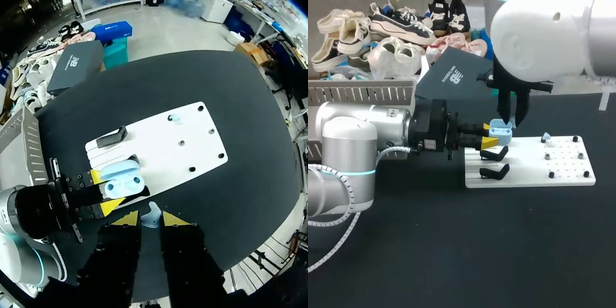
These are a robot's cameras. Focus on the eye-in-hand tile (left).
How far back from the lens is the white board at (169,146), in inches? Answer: 11.2 in.
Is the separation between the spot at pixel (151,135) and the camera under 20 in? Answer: Yep.
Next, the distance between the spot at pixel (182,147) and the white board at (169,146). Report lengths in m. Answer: 0.029 m.
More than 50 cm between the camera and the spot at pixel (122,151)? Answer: Nope.
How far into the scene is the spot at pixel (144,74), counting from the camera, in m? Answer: 0.314 m.
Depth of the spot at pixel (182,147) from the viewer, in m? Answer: 0.287 m.
